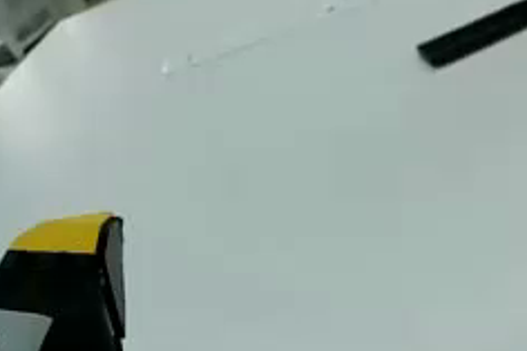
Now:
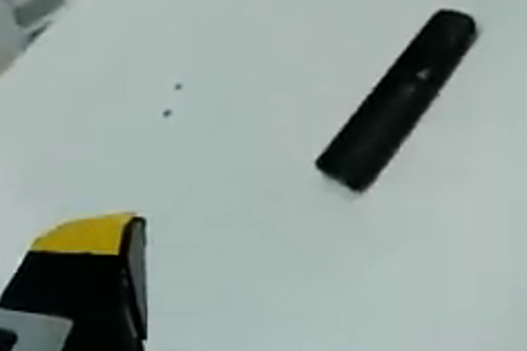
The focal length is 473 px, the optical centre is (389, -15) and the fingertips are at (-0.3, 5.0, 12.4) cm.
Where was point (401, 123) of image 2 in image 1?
[482, 41]
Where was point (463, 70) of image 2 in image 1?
out of view
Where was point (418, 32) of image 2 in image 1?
[519, 1]
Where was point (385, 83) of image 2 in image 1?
[482, 20]
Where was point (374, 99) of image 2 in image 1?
[470, 25]
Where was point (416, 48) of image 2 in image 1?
[512, 8]
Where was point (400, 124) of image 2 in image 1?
[482, 41]
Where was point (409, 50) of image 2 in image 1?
[507, 8]
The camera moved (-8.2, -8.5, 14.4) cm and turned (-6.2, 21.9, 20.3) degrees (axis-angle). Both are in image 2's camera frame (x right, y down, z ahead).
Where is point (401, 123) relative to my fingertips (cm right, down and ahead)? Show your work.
Same point in image 1: (482, 41)
Lens distortion: small
With the camera's turn undone = (482, 41) rotated by (6.2, -21.9, -20.3) degrees = (307, -14)
Parallax in y = -14 - 123 = -137 px
Pixels from centre = -14 - (-15) = 1 px
Depth = (focal length * move down - pixels from centre * move ahead) / parallax = (473 * (-8.5) - 1 * 14.4) / (-137) = (-4020.5 - 14.4) / (-137) = -4034.9 / (-137) = 29.5 cm
Right of the camera ≈ 0.8 cm
Down from the camera ≈ 8.8 cm
Offset = (right, down, depth) - fingertips = (0.8, 8.8, 29.5) - (-0.3, 5.0, 12.4) = (1.1, 3.8, 17.1) cm
Between the fingers? no
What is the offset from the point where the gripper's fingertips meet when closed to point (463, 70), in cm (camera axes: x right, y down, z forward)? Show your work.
Same point in image 1: out of view, so can't triangulate
Depth ≈ 31.9 cm
Right of the camera = (x - centre x) * depth / focal length = (463 - 389) * 31.9 / 473 = 5.0 cm
Down from the camera = (y - centre y) * depth / focal length = (70 - (-15)) * 31.9 / 473 = 5.7 cm
Offset = (right, down, depth) - fingertips = (5.0, 5.7, 31.9) - (-0.3, 5.0, 12.4) = (5.3, 0.7, 19.5) cm
Between the fingers? no
